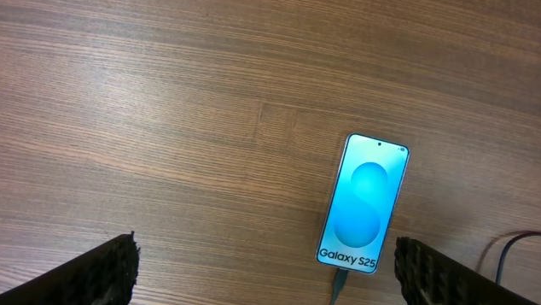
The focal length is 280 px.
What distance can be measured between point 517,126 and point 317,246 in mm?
266

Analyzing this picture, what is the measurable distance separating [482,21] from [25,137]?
1.654 feet

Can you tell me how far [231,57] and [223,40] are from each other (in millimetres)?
19

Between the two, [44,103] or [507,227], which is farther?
[507,227]

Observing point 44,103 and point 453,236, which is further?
point 453,236

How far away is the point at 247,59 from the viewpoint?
0.954ft

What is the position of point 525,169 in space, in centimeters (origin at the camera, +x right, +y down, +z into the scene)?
(29.5, 2.0, 31.5)

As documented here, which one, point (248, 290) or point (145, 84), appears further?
point (248, 290)

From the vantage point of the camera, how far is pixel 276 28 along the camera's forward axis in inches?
11.43

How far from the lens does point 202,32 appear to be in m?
0.29

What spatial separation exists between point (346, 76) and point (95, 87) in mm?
262

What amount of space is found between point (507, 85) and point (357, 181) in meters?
0.20

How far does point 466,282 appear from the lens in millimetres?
65

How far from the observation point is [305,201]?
0.996 feet

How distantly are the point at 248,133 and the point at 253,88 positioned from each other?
48 mm

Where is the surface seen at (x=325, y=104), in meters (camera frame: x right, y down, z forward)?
(0.059, -0.051, 0.298)

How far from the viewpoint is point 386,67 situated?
0.981ft

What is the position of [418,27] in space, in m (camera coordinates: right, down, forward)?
(0.161, -0.136, 0.298)

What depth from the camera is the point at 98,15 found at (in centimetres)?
28.0

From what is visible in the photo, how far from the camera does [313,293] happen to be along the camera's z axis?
0.31 meters

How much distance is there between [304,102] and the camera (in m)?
0.30
